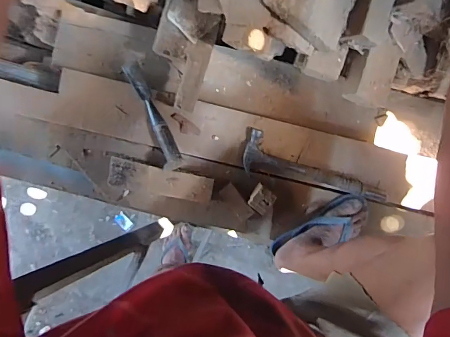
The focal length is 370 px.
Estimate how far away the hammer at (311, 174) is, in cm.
82.6
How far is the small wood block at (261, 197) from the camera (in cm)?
83.3
